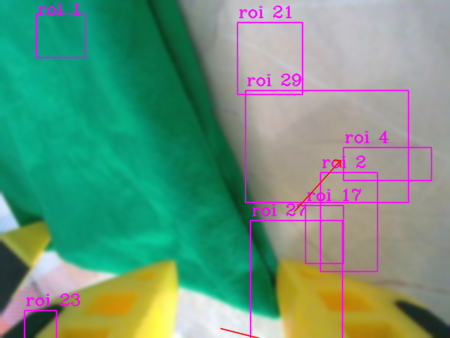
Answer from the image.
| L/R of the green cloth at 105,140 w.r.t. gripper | Left. |
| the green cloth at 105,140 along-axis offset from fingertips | 4.1 cm. |
